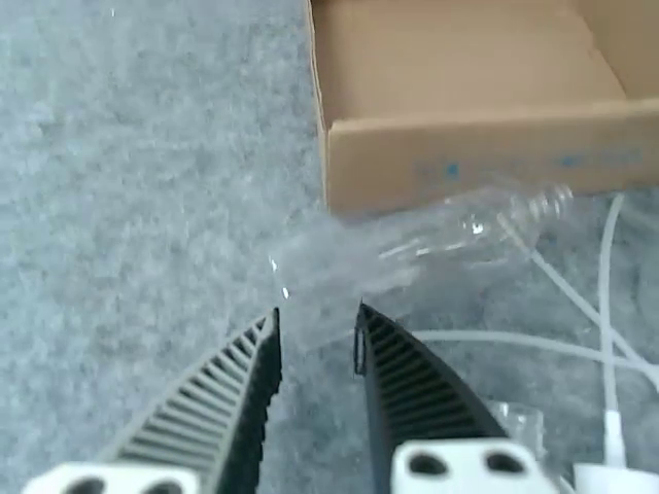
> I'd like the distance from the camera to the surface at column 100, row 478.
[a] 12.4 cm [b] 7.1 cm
b
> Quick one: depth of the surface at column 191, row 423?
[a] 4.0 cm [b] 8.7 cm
b
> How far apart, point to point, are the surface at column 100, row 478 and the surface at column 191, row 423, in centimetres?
1.9 cm
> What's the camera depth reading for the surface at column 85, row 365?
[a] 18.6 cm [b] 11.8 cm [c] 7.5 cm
a
